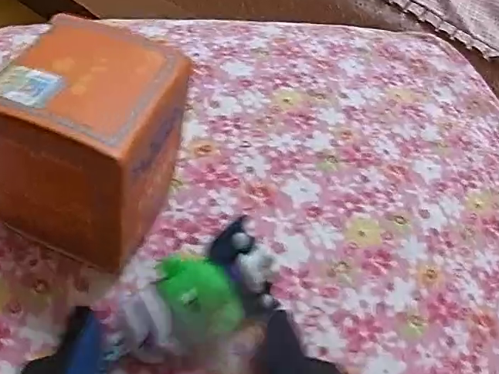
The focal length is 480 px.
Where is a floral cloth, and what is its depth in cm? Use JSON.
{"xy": [439, 265], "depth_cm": 14.6}
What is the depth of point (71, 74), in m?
0.110
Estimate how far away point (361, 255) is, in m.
0.146
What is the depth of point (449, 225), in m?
0.159
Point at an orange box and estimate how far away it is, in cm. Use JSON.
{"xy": [75, 129], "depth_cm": 10.0}
